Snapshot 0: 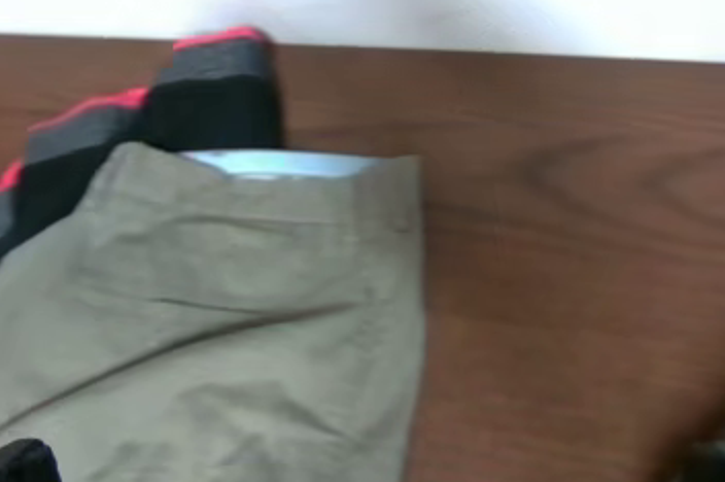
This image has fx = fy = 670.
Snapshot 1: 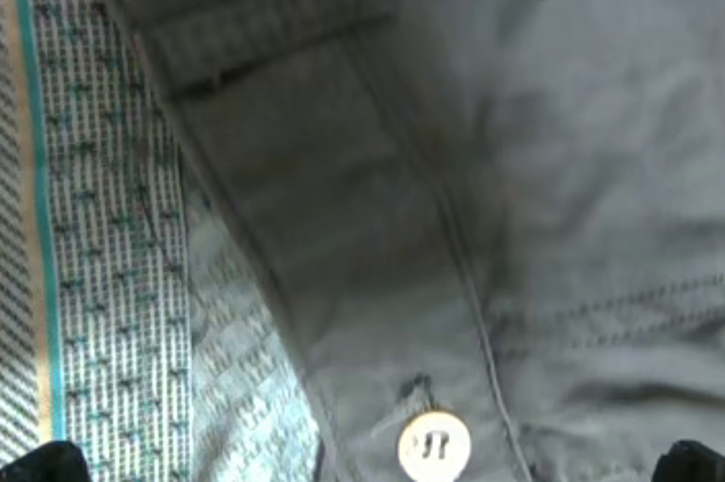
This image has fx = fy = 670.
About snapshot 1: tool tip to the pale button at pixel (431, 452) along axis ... 1.7 inches
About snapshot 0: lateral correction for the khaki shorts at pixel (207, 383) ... left by 3.9 inches
